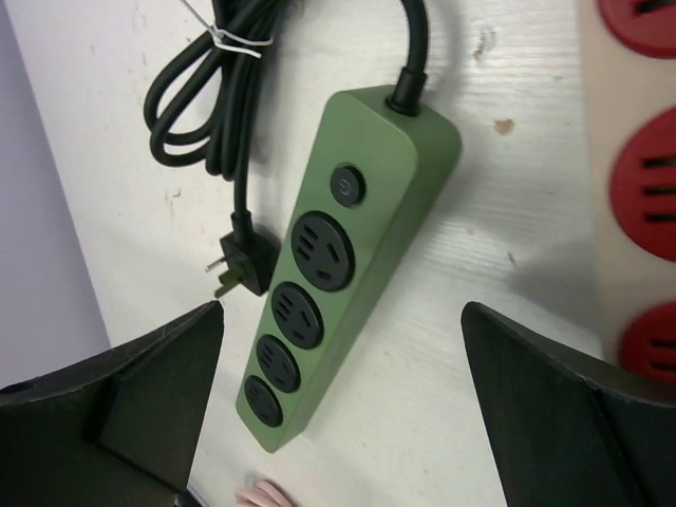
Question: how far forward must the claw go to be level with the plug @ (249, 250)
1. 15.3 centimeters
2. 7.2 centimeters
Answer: 2. 7.2 centimeters

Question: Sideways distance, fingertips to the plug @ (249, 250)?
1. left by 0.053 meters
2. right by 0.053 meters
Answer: 1. left by 0.053 meters

